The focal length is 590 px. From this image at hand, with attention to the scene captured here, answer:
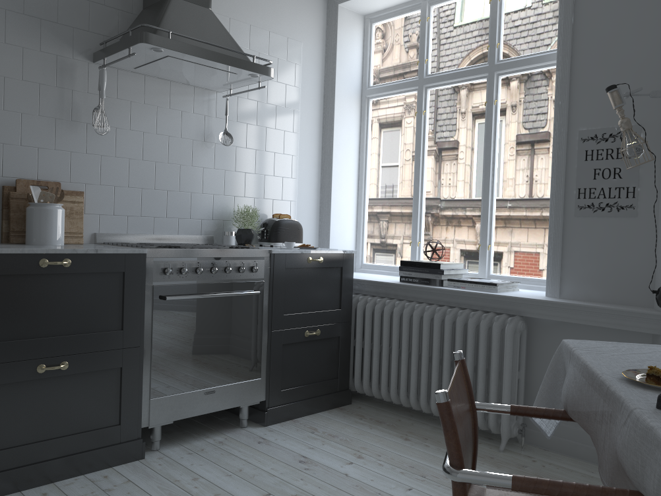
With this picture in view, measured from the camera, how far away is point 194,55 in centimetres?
304

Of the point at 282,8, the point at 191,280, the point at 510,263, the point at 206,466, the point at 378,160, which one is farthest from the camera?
the point at 378,160

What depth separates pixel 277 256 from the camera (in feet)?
11.2

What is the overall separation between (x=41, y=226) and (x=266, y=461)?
62.8 inches

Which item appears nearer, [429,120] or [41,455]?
[41,455]

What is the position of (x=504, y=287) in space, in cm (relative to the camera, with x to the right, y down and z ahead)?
(102, 23, 343)

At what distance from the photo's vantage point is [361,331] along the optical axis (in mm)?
3916

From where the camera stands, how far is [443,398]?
119cm

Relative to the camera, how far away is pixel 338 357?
3841 millimetres

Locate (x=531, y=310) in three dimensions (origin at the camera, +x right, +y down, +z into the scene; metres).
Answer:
(1.08, 0.34, 3.16)

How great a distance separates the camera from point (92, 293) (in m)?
2.68

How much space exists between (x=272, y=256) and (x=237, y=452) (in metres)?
1.09

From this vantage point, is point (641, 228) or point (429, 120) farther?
point (429, 120)

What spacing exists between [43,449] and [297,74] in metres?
2.94

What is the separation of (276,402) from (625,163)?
227 centimetres

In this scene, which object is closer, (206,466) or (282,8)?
(206,466)

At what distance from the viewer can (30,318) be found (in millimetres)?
2493

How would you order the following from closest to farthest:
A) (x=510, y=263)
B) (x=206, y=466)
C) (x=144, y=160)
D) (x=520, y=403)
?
1. (x=206, y=466)
2. (x=520, y=403)
3. (x=144, y=160)
4. (x=510, y=263)

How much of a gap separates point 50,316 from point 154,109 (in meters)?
1.49

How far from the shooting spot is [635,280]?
2.92 meters

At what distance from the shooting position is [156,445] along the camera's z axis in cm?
298

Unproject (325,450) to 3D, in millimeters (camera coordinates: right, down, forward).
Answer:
(-26, 1065, 3081)

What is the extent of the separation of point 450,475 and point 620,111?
2.20m
